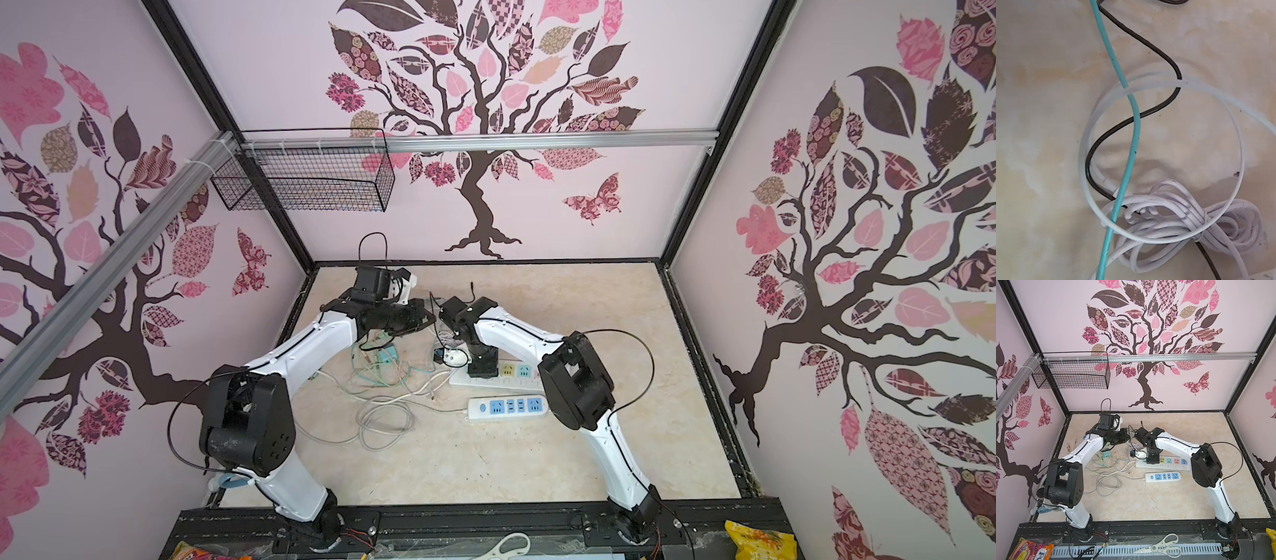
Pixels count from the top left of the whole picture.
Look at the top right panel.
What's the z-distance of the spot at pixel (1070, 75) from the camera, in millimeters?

232 mm

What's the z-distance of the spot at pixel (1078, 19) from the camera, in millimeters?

238 mm

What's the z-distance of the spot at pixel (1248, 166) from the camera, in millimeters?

261 mm

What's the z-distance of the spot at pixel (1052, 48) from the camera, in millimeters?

231 mm

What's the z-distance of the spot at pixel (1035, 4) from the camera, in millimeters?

231 mm

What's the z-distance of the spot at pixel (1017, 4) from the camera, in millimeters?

229 mm

